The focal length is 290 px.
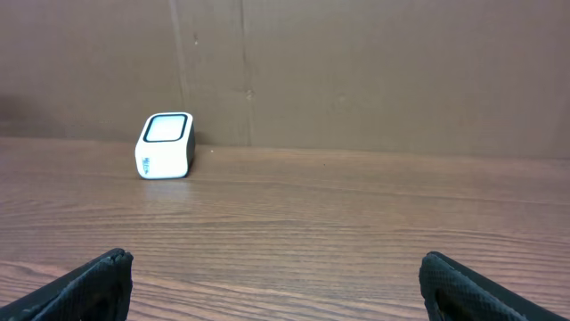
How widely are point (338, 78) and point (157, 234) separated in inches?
16.66

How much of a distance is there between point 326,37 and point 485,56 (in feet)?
0.944

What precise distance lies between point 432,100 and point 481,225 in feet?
0.868

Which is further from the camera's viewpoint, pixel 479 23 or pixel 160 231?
pixel 479 23

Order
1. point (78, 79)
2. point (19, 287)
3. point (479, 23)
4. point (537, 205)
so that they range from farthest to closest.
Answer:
point (78, 79) → point (479, 23) → point (537, 205) → point (19, 287)

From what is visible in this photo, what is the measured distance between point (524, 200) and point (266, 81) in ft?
1.603

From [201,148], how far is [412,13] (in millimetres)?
493

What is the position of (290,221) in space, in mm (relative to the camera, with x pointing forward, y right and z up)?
(408, 12, -88)

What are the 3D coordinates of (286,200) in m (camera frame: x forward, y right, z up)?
(0.457, 0.006, -0.064)

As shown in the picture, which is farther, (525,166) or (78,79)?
(78,79)

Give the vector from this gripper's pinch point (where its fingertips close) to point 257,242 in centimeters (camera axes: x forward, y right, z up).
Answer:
(27.6, -3.1, -7.2)

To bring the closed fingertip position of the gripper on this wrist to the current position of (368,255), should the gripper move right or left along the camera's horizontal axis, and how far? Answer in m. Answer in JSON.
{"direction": "right", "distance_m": 0.103}

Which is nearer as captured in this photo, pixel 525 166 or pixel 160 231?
pixel 160 231

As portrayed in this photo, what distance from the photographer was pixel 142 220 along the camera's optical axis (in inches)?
16.35

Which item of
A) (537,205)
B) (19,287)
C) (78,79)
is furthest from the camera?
(78,79)

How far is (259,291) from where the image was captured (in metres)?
0.304

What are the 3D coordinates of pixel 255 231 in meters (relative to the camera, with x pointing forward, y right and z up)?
(0.391, -0.037, -0.097)

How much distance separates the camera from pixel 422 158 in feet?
1.912

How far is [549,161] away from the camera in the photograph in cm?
56.3

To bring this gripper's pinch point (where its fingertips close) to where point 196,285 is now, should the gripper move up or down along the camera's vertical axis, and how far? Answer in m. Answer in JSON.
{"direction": "down", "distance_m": 0.102}

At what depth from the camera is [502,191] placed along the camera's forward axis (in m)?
0.469

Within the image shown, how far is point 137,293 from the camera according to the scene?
0.992 feet

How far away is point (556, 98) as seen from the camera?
1.724 feet

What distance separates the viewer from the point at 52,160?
0.608 meters

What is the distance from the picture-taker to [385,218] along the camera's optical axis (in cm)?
41.3

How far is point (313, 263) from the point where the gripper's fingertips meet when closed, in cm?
26.1

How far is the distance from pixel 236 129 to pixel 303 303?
433 mm
